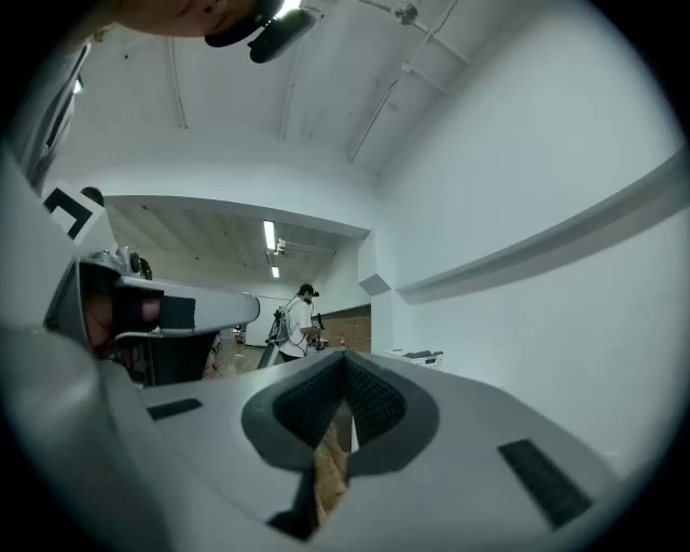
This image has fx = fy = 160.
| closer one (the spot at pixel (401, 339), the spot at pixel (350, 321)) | spot at pixel (401, 339) |
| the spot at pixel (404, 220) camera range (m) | 1.4 |
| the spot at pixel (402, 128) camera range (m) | 1.4 |
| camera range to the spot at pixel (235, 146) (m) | 1.3 |
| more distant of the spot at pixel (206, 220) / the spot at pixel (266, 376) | spot at pixel (206, 220) |
